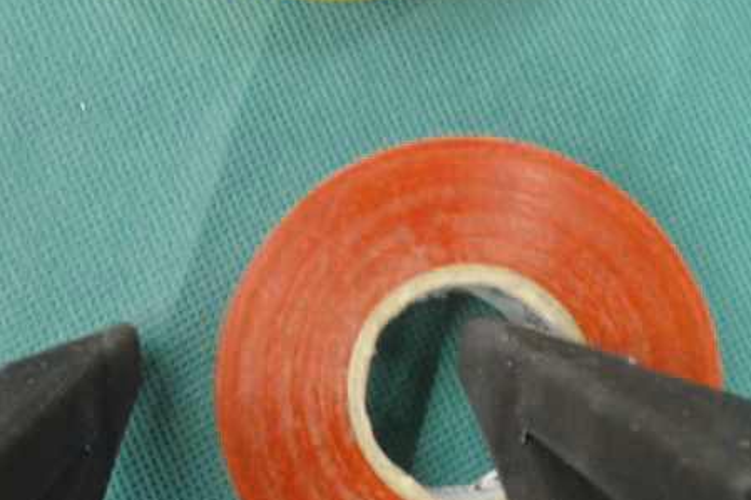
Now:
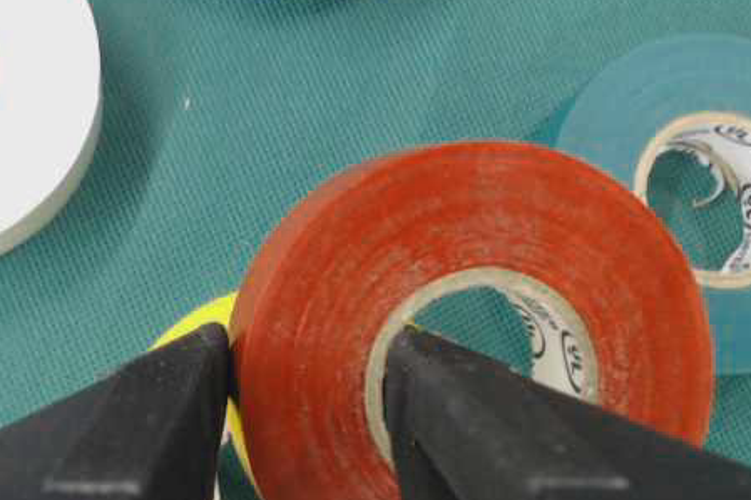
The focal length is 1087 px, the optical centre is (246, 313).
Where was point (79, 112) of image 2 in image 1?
out of view
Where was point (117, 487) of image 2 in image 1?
on the gripper
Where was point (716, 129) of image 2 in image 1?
out of view
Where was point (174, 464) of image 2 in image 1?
on the gripper
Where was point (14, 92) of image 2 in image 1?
out of view
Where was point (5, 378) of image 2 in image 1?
out of view
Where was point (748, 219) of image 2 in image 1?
out of view
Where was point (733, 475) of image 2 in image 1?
on the gripper
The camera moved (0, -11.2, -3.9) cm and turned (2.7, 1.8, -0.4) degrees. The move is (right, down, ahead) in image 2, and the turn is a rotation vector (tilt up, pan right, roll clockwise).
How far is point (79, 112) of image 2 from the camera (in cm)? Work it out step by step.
Match in image 1: out of view, so can't triangulate
Estimated depth ≈ 20.8 cm
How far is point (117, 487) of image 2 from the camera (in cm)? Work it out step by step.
Match in image 1: it moves with the camera, so can't triangulate
Estimated depth ≈ 9.0 cm
